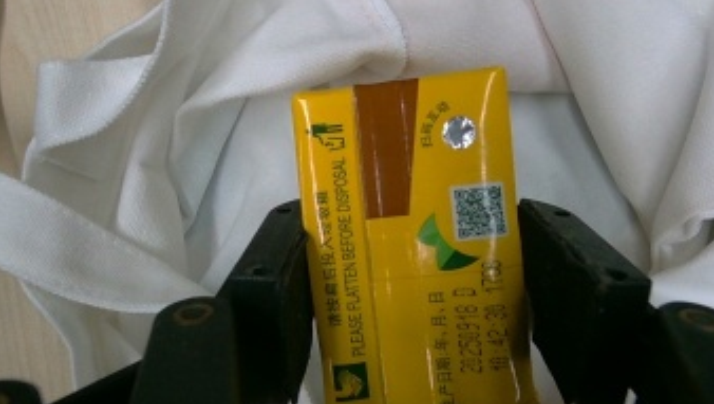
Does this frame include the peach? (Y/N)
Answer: N
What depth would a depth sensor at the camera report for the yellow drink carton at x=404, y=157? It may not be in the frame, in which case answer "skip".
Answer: Approx. 7.3 cm
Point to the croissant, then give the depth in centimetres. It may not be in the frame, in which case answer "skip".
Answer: skip
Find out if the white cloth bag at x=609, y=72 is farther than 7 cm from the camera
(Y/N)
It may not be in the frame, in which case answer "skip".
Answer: Y
